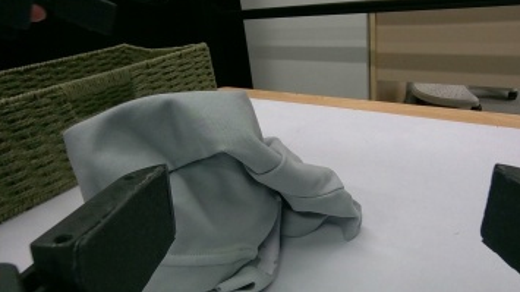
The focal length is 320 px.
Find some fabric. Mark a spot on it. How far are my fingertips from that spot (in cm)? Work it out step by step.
Where the fingertips would meet: at (323, 172), depth ≈ 11.2 cm
Fabric: at (252, 195), depth ≈ 23.8 cm
Forward = object depth − fingertip depth = 23.8 − 11.2 = 12.6 cm
Right of the fingertips ≈ -4.3 cm
Down from the fingertips ≈ 2.5 cm
Total distance = √(forward² + right² + down²) = √(12.6² + (-4.3)² + 2.5²) = 13.5 cm
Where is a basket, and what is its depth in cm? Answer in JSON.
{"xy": [47, 94], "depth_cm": 35.8}
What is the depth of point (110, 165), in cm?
19.9
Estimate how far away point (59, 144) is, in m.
0.38
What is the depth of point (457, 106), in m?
1.76
